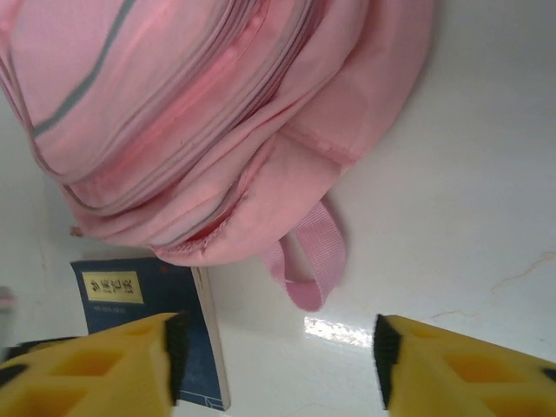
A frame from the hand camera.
Would pixel (36,274) be farther from the viewpoint than pixel (228,82)? Yes.
Who's farther from the camera here, pixel (418,283) or pixel (196,16)? Tell me briefly. My answer is pixel (418,283).
How much farther from the viewer is pixel (29,304) than pixel (530,188)? Tell me briefly. Depth difference is 304 mm.
How far is pixel (173,92) from where the picture was taken? Tell me briefly. 175 mm or so.
Distance from pixel (173,92) to pixel (29,304)? Tell me briefly. Around 446 mm, point to point.
